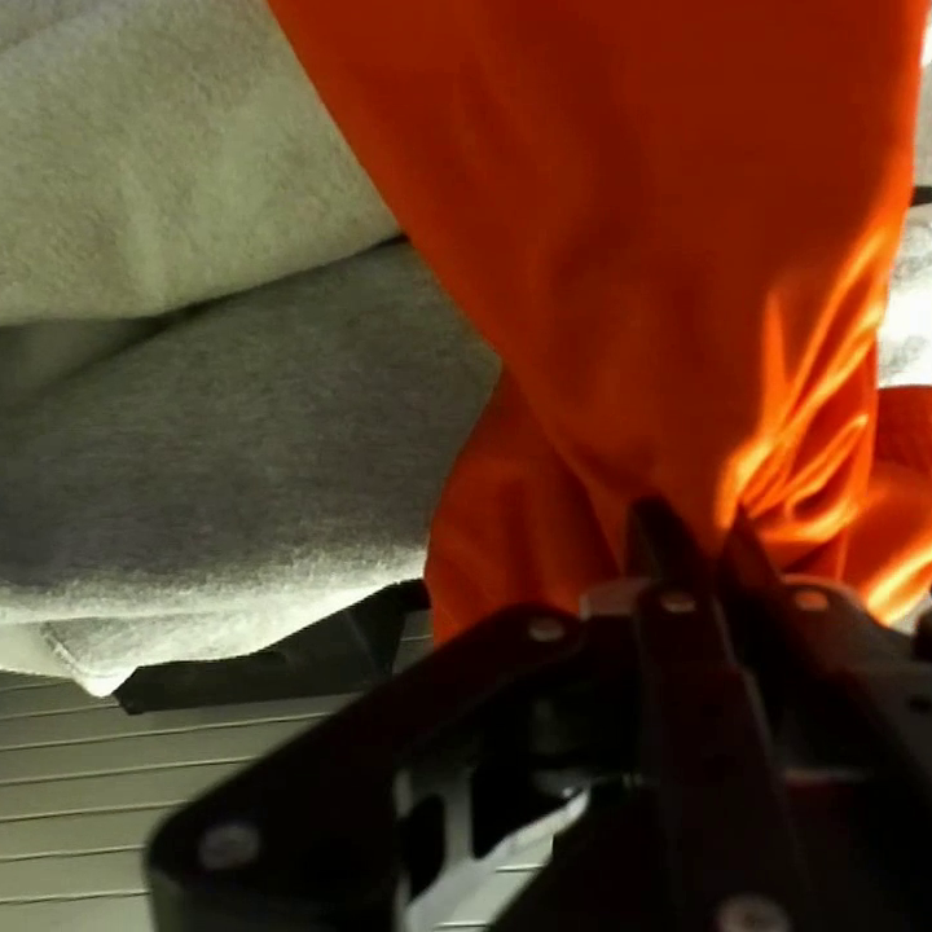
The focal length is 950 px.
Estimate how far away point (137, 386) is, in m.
0.292
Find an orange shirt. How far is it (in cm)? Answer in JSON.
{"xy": [634, 157], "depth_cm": 16.1}
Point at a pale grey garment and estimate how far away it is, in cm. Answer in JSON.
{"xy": [168, 513], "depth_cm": 26.6}
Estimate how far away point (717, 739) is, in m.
0.093
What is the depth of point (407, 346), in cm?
28.5
